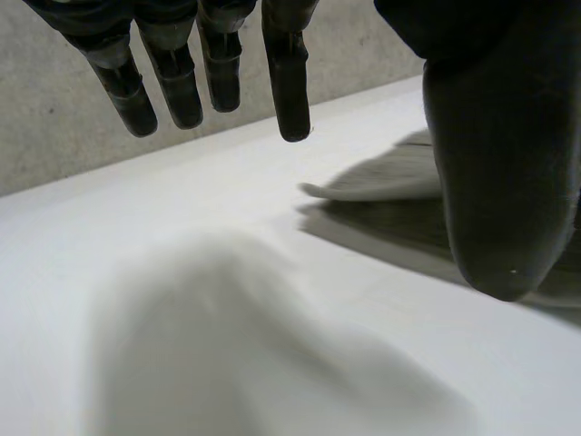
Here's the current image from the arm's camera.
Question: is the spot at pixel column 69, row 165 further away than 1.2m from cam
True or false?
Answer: false

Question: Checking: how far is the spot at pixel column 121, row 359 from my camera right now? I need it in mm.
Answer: approx. 208mm

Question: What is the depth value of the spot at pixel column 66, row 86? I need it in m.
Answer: approx. 0.526m

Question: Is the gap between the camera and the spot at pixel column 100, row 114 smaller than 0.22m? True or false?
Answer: false

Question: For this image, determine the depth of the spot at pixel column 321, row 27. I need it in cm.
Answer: approx. 72.1cm

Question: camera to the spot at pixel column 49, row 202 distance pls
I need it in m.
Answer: approx. 0.459m

